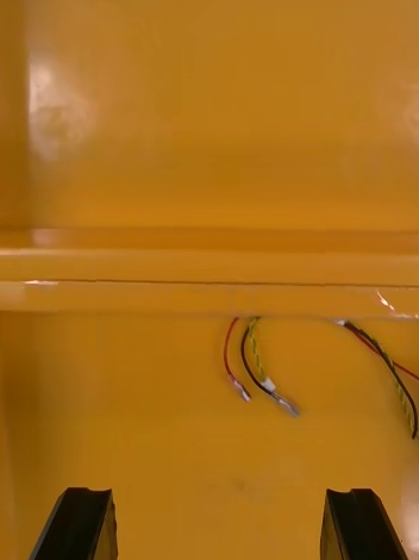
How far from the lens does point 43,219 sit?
282 mm

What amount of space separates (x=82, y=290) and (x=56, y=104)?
11.9cm

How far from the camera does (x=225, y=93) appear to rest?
0.26 meters

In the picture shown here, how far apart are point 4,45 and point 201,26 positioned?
11.3 centimetres

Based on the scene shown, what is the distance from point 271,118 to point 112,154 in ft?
0.31

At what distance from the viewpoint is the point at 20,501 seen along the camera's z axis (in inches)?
12.49

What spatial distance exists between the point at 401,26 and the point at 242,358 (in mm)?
210

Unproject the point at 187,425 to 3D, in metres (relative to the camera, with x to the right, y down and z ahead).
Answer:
(-0.014, 0.093, 0.302)

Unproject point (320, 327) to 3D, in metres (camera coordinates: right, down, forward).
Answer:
(0.068, 0.029, 0.285)

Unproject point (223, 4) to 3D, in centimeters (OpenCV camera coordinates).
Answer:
(0.8, -15.2, 25.5)

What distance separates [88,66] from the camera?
0.26 meters

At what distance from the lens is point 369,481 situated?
0.30 metres

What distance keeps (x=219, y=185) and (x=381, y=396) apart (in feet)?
0.54

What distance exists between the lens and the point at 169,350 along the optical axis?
29.4 cm

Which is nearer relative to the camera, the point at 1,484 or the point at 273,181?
the point at 273,181

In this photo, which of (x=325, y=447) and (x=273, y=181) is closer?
(x=273, y=181)

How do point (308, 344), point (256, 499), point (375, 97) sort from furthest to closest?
point (256, 499)
point (308, 344)
point (375, 97)

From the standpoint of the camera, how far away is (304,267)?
215mm

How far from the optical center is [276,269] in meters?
0.22

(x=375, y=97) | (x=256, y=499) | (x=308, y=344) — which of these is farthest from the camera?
(x=256, y=499)

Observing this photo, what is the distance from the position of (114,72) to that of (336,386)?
0.23 meters

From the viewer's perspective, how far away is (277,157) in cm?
26.9

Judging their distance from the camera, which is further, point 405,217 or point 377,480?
point 377,480
